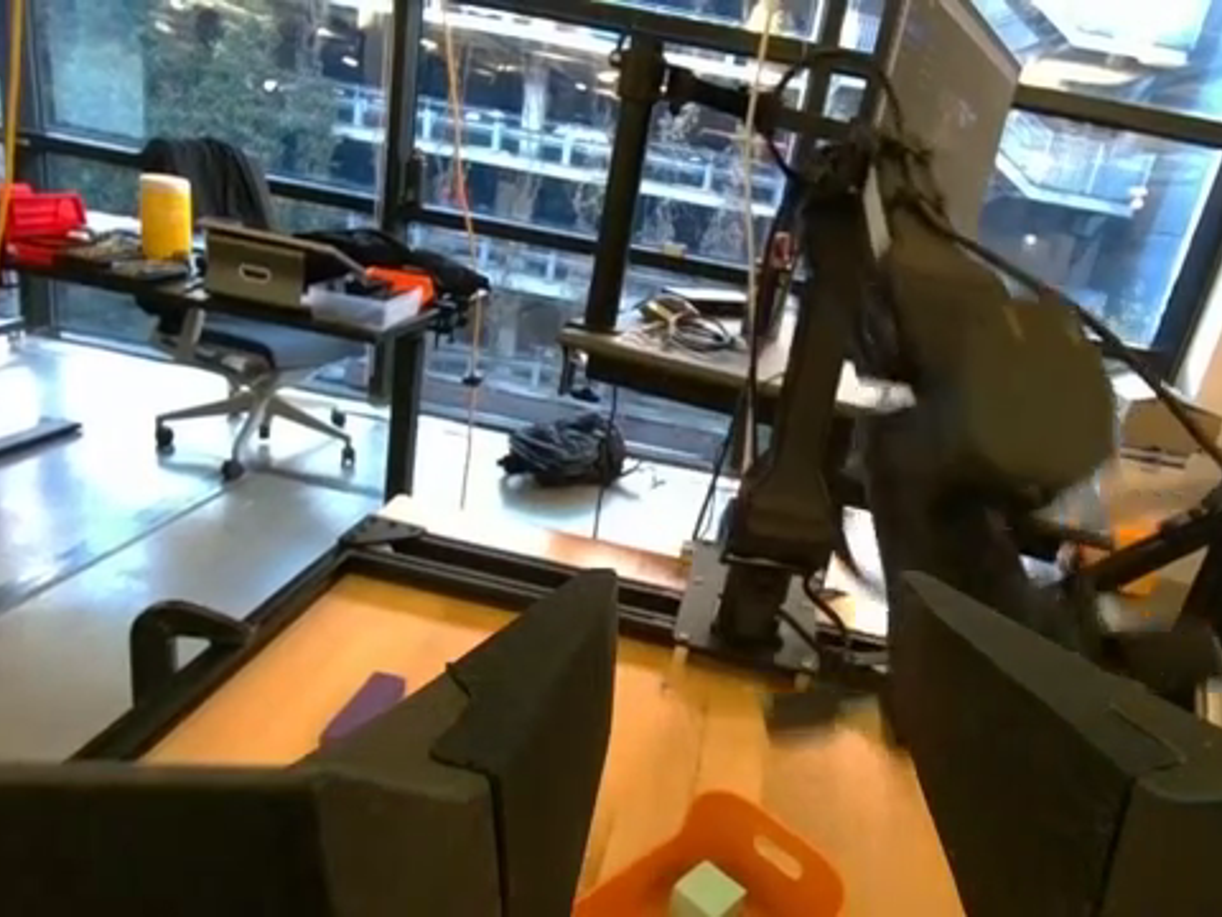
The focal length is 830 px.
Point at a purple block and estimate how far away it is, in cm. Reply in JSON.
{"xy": [380, 683], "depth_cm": 58.9}
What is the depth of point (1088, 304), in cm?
323.0
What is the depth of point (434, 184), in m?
3.426
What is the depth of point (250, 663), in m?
0.599
